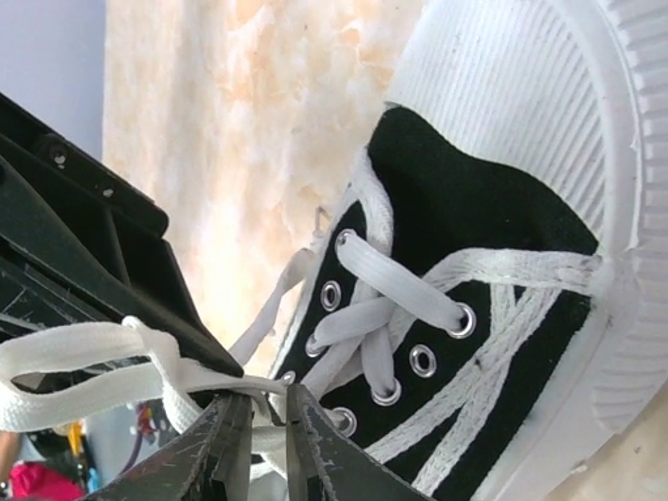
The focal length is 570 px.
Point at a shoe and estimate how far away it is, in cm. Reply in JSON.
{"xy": [515, 271], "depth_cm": 12.0}
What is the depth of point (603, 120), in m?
0.105
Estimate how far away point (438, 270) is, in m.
0.139
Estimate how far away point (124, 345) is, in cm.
12.2
